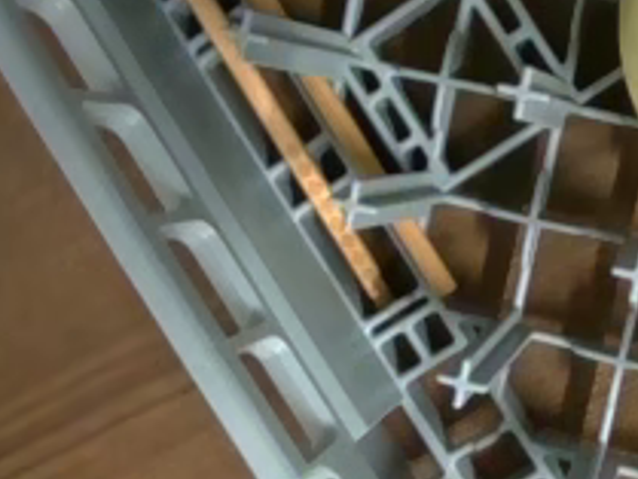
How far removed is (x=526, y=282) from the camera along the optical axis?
1.081 ft

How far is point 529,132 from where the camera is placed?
319 millimetres

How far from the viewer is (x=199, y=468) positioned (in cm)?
39.1

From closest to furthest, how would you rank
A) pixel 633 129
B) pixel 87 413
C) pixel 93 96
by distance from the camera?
pixel 93 96 → pixel 633 129 → pixel 87 413

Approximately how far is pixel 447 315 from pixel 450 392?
30 mm

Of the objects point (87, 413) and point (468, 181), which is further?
point (87, 413)

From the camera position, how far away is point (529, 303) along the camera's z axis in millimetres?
339

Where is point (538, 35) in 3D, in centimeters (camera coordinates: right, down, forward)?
(7.1, -6.6, 31.3)

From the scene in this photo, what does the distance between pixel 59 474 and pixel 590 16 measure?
0.266 meters

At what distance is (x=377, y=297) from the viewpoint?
1.127 ft

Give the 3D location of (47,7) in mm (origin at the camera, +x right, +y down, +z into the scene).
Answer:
(-74, -66, 303)

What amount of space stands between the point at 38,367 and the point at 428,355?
0.522 feet

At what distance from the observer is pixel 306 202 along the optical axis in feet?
1.160

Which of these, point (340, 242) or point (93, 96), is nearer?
point (93, 96)

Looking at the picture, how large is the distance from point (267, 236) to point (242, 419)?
0.237ft

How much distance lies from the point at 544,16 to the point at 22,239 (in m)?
0.216

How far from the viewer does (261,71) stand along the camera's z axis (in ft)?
1.092

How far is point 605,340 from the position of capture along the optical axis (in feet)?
1.082

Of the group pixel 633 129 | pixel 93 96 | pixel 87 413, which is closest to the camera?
pixel 93 96

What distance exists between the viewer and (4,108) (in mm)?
404

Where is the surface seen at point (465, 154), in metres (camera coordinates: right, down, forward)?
(0.050, -0.029, 0.334)

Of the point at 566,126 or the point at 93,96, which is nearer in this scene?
the point at 93,96

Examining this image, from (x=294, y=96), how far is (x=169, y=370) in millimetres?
118
